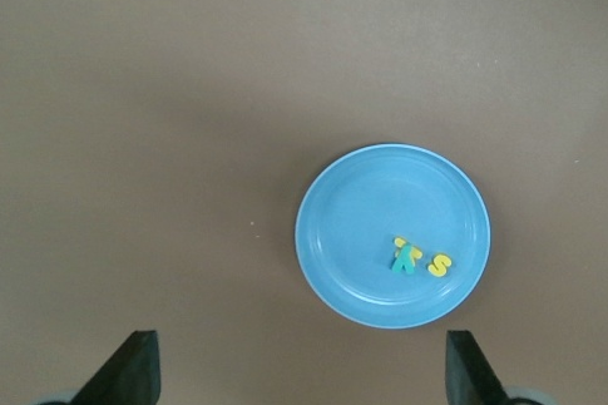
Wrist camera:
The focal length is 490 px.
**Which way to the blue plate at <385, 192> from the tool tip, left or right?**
right

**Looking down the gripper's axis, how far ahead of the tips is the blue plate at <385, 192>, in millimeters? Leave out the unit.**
346

